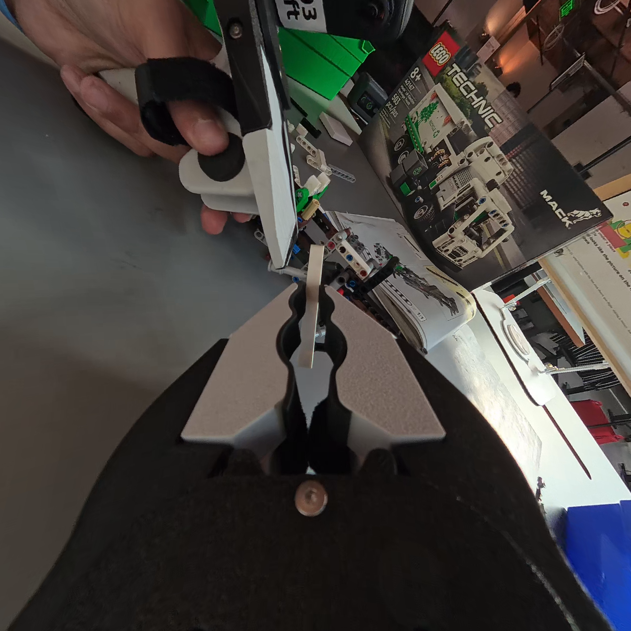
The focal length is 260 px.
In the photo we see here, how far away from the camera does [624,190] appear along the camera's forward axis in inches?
15.24

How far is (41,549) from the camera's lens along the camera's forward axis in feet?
0.283

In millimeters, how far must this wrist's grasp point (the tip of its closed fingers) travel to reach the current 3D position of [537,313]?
1902

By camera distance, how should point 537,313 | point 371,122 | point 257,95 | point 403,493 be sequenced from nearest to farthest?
point 403,493
point 257,95
point 371,122
point 537,313

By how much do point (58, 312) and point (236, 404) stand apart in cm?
10.6

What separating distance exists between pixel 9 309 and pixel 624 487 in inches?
34.71

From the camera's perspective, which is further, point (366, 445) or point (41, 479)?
point (41, 479)

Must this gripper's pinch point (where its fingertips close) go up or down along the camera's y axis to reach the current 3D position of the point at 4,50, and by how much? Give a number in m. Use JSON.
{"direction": "up", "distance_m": 0.144}

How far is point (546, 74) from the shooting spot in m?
4.572

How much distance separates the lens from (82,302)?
124mm

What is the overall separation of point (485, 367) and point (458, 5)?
7220 millimetres

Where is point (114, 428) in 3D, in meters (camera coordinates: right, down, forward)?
(-0.084, 0.047, 0.111)

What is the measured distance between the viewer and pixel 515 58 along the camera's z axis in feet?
15.498

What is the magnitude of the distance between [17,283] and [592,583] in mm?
464

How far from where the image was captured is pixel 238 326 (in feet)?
0.552

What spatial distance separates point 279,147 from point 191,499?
5.66 inches

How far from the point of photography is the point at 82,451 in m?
0.102

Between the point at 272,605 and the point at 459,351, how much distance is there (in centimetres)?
35.1

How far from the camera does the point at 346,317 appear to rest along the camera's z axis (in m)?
0.107

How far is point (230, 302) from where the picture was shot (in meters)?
0.173

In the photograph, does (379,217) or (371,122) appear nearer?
(379,217)

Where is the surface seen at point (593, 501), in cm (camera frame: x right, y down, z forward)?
(40.1, 26.8, 38.2)

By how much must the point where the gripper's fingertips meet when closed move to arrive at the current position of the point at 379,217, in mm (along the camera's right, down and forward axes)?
(96, -131, 243)

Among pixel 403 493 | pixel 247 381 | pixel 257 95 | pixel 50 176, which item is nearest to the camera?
pixel 403 493

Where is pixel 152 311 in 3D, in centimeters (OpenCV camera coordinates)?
(-8.7, -0.2, 14.1)

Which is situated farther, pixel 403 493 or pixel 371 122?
pixel 371 122

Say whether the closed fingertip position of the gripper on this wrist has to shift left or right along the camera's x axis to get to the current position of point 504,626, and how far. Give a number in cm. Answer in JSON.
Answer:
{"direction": "right", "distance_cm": 2.7}
